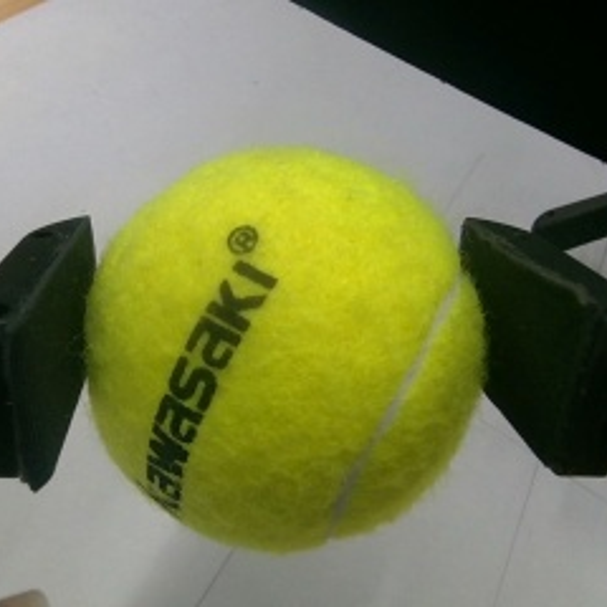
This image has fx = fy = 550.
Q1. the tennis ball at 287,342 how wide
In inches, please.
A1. About 2.1 in.

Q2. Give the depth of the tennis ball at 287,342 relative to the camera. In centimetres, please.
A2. About 6.1 cm.

